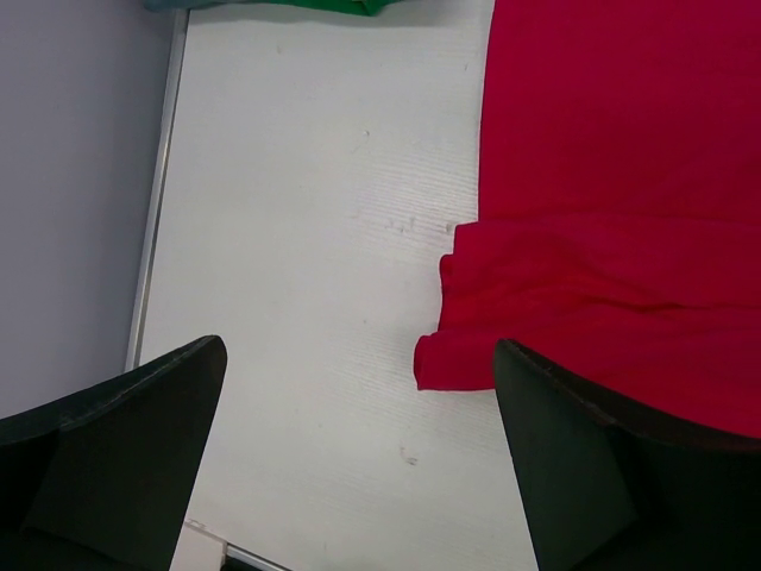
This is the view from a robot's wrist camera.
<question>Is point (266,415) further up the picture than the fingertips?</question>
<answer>no</answer>
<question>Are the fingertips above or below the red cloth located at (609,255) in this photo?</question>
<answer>below</answer>
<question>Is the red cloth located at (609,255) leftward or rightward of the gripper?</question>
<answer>right</answer>
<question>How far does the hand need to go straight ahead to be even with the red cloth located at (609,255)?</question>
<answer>5.4 in</answer>
